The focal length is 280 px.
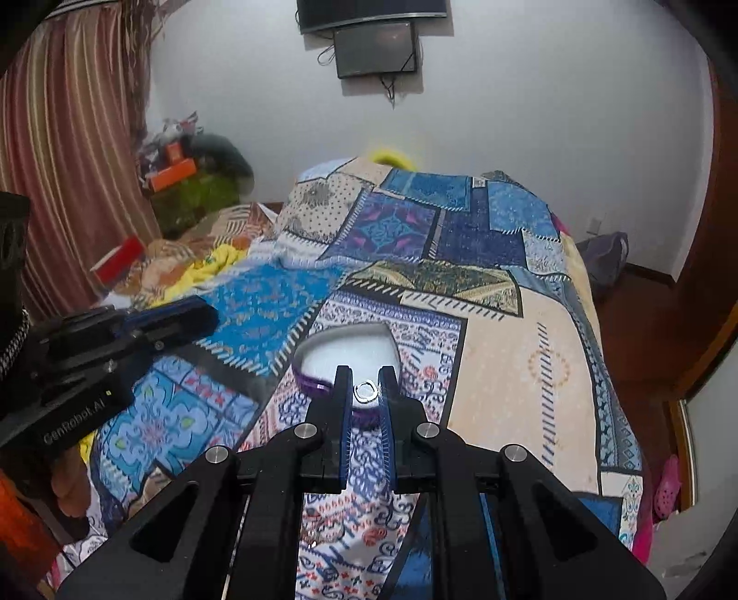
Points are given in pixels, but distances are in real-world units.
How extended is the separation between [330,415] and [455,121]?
1468mm

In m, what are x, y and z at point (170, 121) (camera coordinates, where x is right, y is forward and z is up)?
(-1.249, 1.273, 1.214)

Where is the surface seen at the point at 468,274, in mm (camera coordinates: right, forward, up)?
(163, 407, 47)

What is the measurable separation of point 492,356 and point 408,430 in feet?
0.772

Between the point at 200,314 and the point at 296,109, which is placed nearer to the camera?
the point at 200,314

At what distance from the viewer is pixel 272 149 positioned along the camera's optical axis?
148.7 centimetres

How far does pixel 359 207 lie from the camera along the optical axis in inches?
26.00

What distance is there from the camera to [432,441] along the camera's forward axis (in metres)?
0.073

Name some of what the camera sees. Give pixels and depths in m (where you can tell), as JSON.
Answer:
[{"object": "patchwork bedspread", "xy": [503, 369], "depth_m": 0.264}, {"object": "mounted TV", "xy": [372, 8]}, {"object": "small silver ring", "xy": [366, 393]}, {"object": "heart-shaped jewelry box", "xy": [344, 356], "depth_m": 0.259}]

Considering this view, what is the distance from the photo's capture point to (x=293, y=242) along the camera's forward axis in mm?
591

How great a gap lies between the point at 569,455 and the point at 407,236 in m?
0.485

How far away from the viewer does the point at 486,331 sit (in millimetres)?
307

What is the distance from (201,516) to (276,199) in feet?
6.225

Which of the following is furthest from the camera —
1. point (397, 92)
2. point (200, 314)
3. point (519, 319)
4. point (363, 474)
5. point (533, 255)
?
point (397, 92)

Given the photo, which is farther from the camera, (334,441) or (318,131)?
(318,131)

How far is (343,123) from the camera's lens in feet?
4.221

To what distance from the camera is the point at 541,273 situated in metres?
0.482

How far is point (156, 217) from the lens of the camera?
4.880 ft
